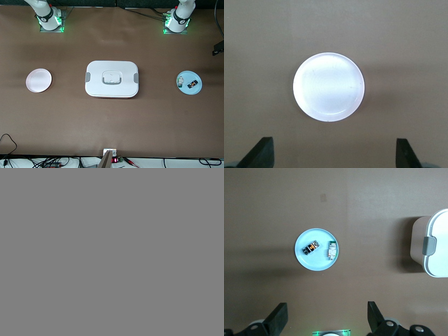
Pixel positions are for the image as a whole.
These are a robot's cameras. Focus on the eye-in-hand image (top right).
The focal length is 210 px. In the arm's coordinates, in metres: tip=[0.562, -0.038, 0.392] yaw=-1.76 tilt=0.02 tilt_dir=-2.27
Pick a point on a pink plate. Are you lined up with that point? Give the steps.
Pink plate: at (329, 87)
Going straight down, the gripper lands at: (342, 71)
Gap right in the image ≈ -0.038 m
Gap up in the image ≈ -0.043 m
Image right, in the arm's axes = (cos(yaw), sin(yaw)) = (cos(-1.76), sin(-1.76)) = (-0.188, -0.982)
Image up, in the arm's axes = (-sin(yaw), cos(yaw)) = (0.982, -0.188)
Move = gap right × image right + gap up × image up = -0.038 × (-0.188, -0.982) + (-0.043) × (0.982, -0.188) = (-0.035, 0.045) m
Target = tip + move = (0.562, -0.038) + (-0.035, 0.045) = (0.527, 0.007) m
Length of the move = √((-0.035)² + 0.045²) = 0.057 m
Lined up (within 0.02 m)? 0.057 ≥ 0.02, so no
